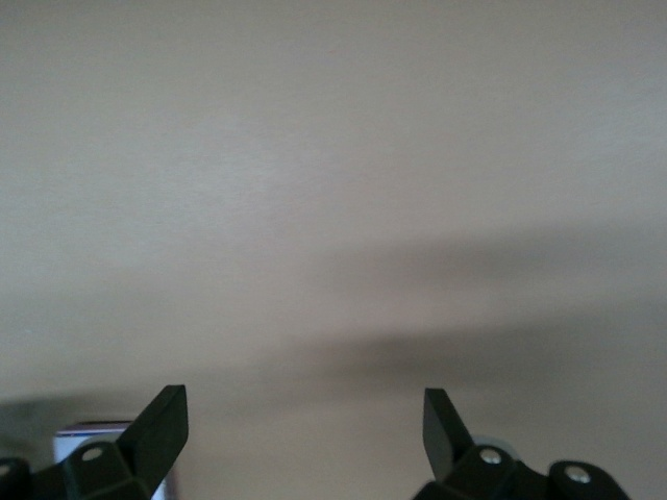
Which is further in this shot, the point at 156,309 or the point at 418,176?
the point at 156,309

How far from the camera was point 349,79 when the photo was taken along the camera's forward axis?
26.3 centimetres

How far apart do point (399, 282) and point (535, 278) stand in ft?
0.289

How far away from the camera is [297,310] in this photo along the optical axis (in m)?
0.278

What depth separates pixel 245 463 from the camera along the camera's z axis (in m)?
0.291

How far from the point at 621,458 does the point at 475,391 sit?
0.106 m

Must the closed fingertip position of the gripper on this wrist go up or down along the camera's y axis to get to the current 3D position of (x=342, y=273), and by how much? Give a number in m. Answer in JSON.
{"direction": "up", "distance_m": 0.045}

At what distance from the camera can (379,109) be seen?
10.35 inches

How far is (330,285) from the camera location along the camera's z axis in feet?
0.902

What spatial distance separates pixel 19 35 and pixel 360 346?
1.052 feet

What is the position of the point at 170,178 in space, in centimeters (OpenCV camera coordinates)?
(-11.5, -5.1, 27.9)

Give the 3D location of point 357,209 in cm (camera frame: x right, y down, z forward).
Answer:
(1.5, -2.8, 26.9)

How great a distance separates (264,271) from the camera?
27.8 cm

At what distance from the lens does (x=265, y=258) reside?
0.277m

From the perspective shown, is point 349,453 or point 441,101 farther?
point 349,453

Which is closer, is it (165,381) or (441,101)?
(441,101)

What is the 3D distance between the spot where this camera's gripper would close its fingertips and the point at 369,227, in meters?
0.134

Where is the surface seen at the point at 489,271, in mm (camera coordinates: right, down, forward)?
(101, 13, 265)

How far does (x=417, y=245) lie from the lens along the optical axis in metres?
0.268

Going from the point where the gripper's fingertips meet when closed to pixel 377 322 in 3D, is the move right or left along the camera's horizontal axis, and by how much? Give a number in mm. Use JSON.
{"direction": "right", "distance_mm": 39}

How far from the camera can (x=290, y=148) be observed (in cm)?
27.0

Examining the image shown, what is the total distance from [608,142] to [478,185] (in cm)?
8.4

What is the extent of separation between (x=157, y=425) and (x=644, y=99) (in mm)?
314

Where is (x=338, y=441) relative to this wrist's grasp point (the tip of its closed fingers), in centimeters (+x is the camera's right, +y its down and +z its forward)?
(1.2, 7.4, 11.9)

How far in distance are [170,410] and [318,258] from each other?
15.3 centimetres
